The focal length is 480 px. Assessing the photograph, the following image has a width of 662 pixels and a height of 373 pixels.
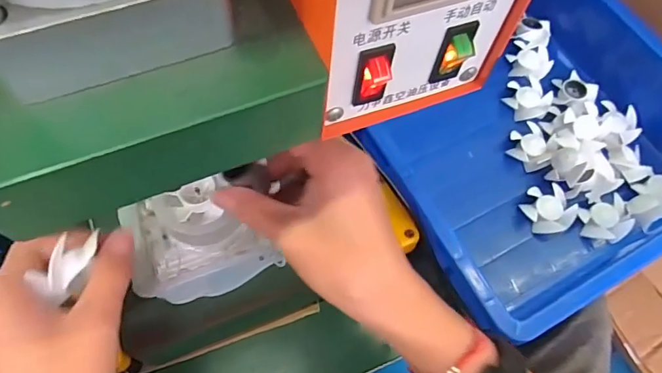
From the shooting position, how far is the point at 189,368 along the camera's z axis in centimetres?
46.7

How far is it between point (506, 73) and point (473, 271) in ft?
0.837

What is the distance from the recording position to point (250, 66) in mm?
163

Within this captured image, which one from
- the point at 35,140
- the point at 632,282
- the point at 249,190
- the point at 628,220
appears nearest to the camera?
the point at 35,140

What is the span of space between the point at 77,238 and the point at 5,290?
42 millimetres

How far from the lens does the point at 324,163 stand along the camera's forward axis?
25.2 cm

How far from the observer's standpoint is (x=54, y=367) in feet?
0.782

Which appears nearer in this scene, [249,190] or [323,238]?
[323,238]

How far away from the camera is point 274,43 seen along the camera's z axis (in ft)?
0.546

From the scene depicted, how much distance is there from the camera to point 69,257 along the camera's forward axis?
0.870ft

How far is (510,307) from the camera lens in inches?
16.10

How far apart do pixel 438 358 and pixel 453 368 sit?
0.033ft

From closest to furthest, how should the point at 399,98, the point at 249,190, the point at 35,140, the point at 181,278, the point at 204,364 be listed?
the point at 35,140
the point at 399,98
the point at 249,190
the point at 181,278
the point at 204,364

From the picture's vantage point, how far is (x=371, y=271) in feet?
0.809

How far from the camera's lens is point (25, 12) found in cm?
13.1

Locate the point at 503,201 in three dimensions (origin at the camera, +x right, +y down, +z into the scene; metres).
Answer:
(0.162, 0.014, 0.447)

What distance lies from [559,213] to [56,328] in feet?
1.303

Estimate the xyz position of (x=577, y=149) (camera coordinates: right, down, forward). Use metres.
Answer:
(0.220, -0.033, 0.428)

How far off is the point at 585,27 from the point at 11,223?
548mm

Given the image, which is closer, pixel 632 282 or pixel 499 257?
pixel 499 257

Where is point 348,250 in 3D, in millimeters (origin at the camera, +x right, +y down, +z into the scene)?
(9, 33, 246)

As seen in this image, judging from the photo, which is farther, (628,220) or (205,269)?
(628,220)
